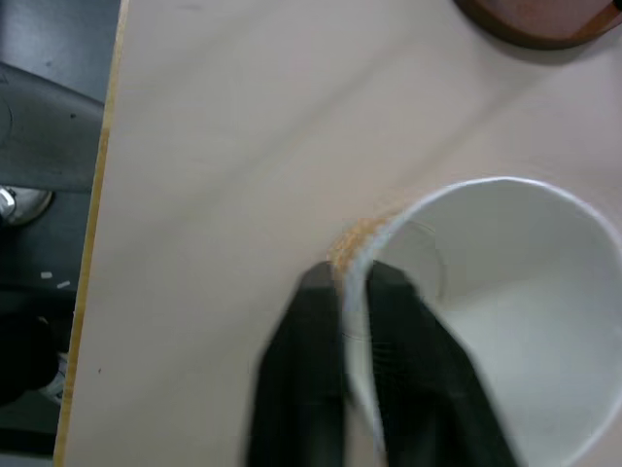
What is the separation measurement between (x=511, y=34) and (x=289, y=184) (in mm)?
120

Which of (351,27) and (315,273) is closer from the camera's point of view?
(315,273)

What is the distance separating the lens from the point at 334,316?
7.4cm

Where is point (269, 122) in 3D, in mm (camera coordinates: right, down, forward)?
(-17, -49, 168)

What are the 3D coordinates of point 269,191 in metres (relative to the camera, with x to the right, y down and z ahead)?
(-0.017, -0.019, 0.170)

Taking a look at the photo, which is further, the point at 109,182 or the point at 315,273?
the point at 109,182

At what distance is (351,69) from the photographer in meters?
0.171

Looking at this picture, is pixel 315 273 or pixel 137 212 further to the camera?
pixel 137 212

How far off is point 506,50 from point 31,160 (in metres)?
0.342

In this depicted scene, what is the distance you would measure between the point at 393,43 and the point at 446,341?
0.147 metres

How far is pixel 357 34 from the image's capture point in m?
0.170

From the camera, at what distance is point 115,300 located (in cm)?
16.5

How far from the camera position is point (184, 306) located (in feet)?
0.551

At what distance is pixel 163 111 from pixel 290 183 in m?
0.062

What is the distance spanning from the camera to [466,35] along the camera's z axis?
0.175m

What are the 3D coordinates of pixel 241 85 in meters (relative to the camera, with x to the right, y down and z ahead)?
(-0.029, -0.065, 0.166)

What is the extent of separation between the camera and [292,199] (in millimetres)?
171

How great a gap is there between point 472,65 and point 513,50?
0.85 inches

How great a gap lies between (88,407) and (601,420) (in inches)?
7.31

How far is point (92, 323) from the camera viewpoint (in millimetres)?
165

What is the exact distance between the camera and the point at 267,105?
0.551ft
